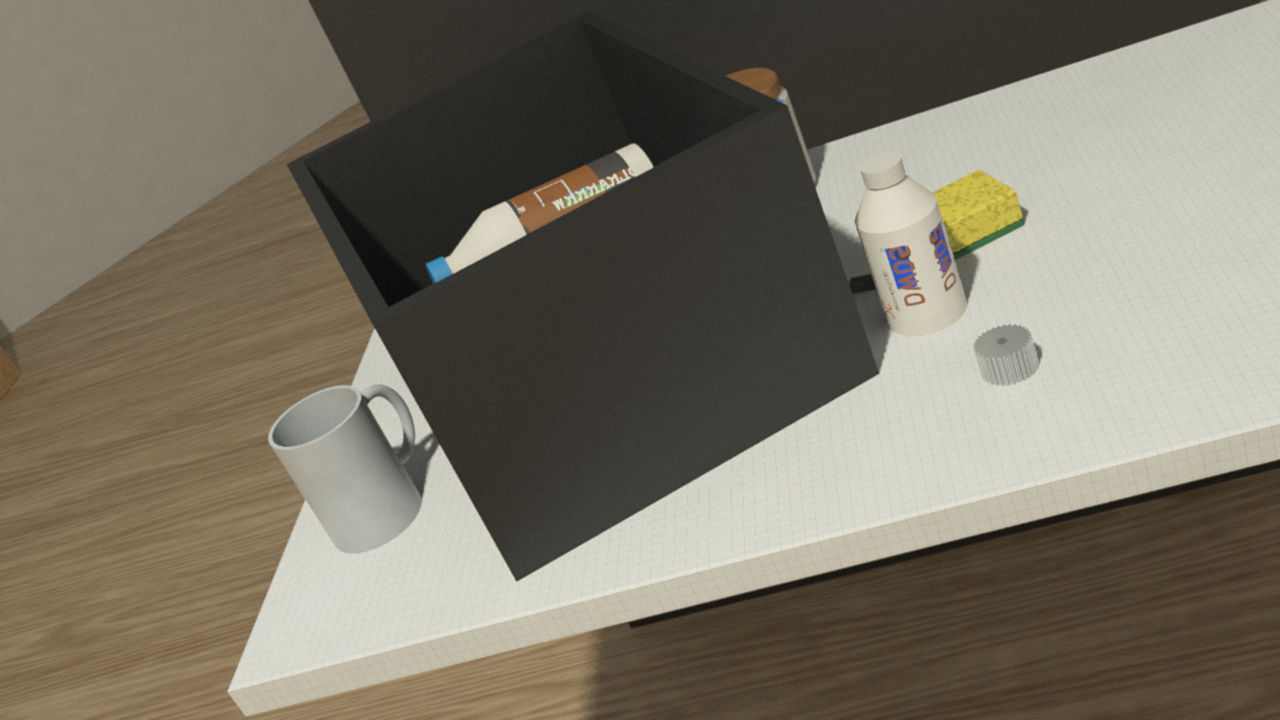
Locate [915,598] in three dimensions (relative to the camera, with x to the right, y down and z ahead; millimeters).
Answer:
(363, 314, 1812)

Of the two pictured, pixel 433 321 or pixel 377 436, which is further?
pixel 377 436

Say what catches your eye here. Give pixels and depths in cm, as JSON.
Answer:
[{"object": "mug", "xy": [349, 465], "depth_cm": 101.8}, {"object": "gear", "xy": [1006, 355], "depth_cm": 91.8}]

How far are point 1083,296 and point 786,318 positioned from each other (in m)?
0.22

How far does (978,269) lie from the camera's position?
1.06 metres

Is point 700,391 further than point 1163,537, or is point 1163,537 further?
point 1163,537

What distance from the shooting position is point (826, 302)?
958 millimetres

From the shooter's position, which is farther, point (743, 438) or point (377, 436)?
point (377, 436)

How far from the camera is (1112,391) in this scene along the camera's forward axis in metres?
0.89

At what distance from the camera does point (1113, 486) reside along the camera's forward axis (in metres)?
0.84

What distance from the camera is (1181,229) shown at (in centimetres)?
100.7

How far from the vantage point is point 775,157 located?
2.955ft

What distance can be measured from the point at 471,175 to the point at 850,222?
0.34 metres

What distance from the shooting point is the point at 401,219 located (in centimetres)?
122.9

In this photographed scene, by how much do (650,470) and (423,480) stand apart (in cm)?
23.8

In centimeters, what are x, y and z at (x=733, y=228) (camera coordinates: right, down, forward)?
(6.2, -8.7, 90.9)

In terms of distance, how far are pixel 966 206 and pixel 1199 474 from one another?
1.065 ft

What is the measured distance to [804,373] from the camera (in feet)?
3.19
